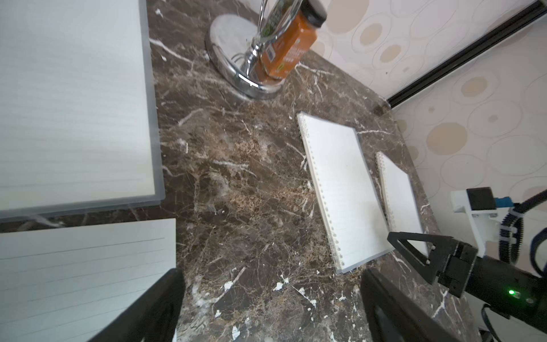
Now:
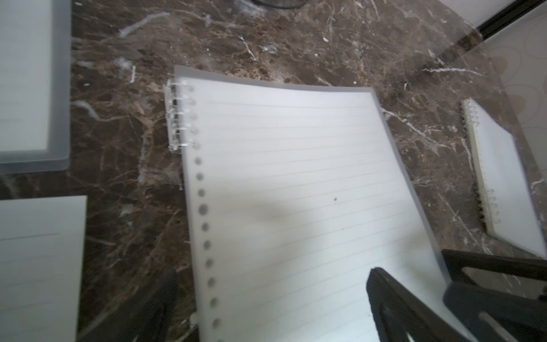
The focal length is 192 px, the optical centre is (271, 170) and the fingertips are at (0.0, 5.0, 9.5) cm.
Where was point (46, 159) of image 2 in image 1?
[153, 200]
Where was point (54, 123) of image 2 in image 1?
[156, 180]
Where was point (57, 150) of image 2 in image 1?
[159, 194]
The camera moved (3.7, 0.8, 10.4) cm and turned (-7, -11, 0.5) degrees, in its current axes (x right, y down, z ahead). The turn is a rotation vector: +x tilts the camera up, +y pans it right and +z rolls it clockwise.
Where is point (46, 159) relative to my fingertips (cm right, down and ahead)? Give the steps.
Same point in image 1: (153, 200)
Lens distortion: small
Corrected for the turn = (153, 200) rotated by (7, 11, -0.5) degrees = (200, 175)
Shift in x = 200 − 46 = 154 px
Pixels from centre = 200 − 271 = -71 px
Depth = (focal length × move right − pixels from centre × move ahead) ÷ shift = (192 × 3.7 − (-71) × 10.4) ÷ 154 = (710.4 − (-738.4)) ÷ 154 = 1448.8 ÷ 154 = 9.4 cm
Right of the camera = (x − centre x) × depth ÷ focal length = (46 − 271) × 9.4 ÷ 192 = -11.0 cm
Down from the camera = (y − centre y) × depth ÷ focal length = (159 − 170) × 9.4 ÷ 192 = -0.5 cm
Offset = (right, down, depth) − fingertips = (-11.0, -0.5, 9.4) − (0.0, 5.0, 9.5) = (-11.0, -5.5, -0.1) cm
Is that point where the fingertips would close? no
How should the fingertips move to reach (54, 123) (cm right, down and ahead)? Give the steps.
Same point in image 1: (156, 180)
Lens distortion: small
Corrected for the turn = (156, 180) rotated by (7, 11, -0.5) degrees = (201, 157)
Shift in x = 201 − 54 = 147 px
Pixels from centre = 201 − 271 = -70 px
Depth = (focal length × move right − pixels from centre × move ahead) ÷ shift = (192 × 3.7 − (-70) × 10.4) ÷ 147 = (710.4 − (-728)) ÷ 147 = 1438.4 ÷ 147 = 9.8 cm
Right of the camera ≈ -11.2 cm
Down from the camera ≈ -2.3 cm
Offset = (right, down, depth) − fingertips = (-11.2, -2.3, 9.8) − (0.0, 5.0, 9.5) = (-11.2, -7.3, 0.3) cm
Is that point where the fingertips would close? no
